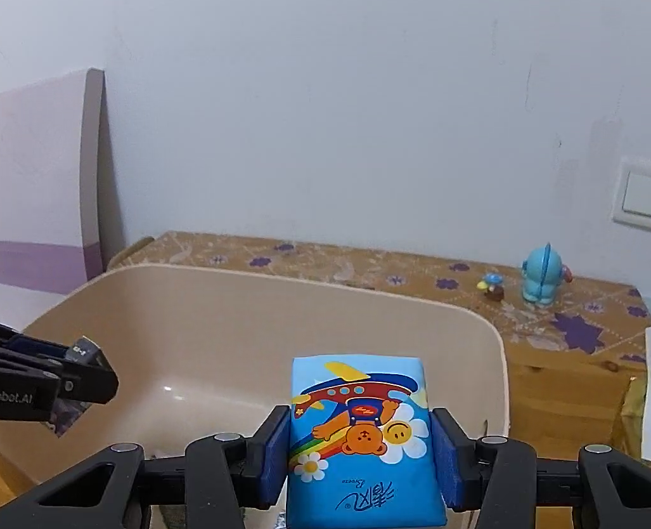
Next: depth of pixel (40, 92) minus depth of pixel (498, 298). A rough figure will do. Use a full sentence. Measured from the camera, pixel (40, 92) sits behind pixel (498, 298) by 16 cm.
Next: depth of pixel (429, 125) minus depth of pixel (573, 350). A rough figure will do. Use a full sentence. Measured from the camera, pixel (429, 125) sits behind pixel (573, 350) by 15 cm.
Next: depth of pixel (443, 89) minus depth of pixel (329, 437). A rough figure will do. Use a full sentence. Measured from the camera, pixel (443, 89) sits behind pixel (329, 437) by 44 cm.
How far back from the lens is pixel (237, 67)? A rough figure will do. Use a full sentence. From the lens, pixel (237, 67) is about 63 cm away.
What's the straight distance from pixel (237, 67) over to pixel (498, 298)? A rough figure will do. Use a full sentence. The distance of pixel (237, 67) from pixel (498, 298) is about 47 cm.
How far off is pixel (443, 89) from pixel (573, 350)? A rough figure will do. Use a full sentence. From pixel (573, 350) to pixel (443, 89) it is 35 cm.
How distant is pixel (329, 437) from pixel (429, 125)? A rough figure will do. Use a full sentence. The actual distance between pixel (429, 125) and pixel (329, 437) is close to 53 cm.
